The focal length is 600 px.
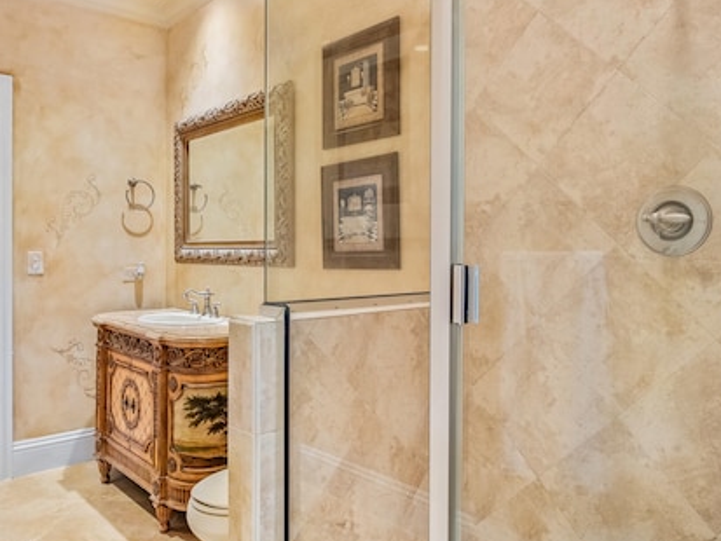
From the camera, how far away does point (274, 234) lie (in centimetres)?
166

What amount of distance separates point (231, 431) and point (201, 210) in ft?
6.07

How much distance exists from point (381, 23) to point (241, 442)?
1.17 m

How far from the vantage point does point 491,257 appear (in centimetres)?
164

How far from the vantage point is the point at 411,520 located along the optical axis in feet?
5.08

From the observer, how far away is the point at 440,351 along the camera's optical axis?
1.35 metres

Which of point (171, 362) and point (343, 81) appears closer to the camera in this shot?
point (343, 81)

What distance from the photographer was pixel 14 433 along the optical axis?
3.02 m

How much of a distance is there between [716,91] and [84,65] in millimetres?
3018

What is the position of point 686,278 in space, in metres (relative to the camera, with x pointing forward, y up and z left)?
(1.41, -0.02, -0.73)

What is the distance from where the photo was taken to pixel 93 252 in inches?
127

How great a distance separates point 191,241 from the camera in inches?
129

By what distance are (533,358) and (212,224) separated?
1.97 metres

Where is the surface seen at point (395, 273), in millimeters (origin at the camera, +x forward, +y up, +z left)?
(1546, -5, -87)

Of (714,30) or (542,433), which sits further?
(542,433)

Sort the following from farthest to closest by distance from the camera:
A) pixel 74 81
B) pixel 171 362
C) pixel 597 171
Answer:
pixel 74 81 > pixel 171 362 > pixel 597 171

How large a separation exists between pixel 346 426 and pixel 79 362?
2.21 m

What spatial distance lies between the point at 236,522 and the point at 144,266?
2195 millimetres

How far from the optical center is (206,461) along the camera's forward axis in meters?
2.51

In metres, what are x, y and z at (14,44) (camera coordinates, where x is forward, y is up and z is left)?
(2.93, 1.16, 1.78)

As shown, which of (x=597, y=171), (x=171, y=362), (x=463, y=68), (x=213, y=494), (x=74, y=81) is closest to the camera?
(x=463, y=68)

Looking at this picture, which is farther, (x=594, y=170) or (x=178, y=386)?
(x=178, y=386)

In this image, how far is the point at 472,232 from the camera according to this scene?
1.59 m
